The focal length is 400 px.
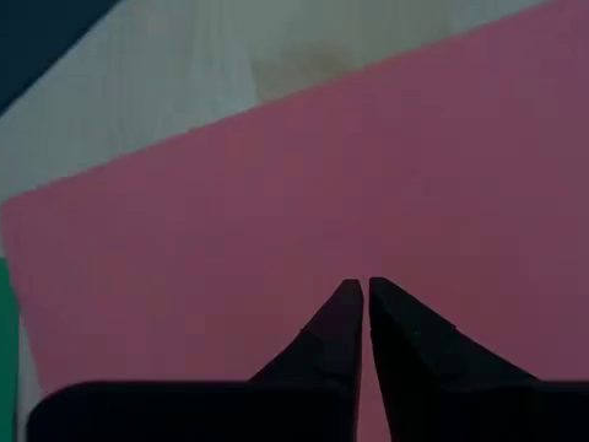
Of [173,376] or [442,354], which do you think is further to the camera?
[173,376]

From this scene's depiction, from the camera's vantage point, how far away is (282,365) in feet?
0.193

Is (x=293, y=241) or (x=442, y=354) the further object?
(x=293, y=241)

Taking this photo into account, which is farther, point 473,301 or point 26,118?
point 26,118

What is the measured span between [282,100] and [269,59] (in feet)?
0.066

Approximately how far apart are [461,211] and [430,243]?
0.018 meters

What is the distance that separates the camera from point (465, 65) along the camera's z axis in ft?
0.531

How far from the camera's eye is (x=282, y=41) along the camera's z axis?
176 millimetres

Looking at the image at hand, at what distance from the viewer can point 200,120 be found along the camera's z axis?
6.98 inches

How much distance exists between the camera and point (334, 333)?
69 mm

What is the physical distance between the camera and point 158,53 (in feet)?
0.604

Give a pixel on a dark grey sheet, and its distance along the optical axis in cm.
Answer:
(3, 37), 19.8 cm

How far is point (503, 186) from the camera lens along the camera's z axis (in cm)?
15.4

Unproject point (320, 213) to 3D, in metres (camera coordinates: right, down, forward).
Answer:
(0.011, -0.003, 0.164)

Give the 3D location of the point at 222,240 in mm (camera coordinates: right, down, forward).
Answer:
(-30, 8, 169)

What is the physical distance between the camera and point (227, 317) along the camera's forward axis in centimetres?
16.5

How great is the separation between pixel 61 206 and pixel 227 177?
76mm

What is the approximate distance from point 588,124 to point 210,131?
6.19 inches
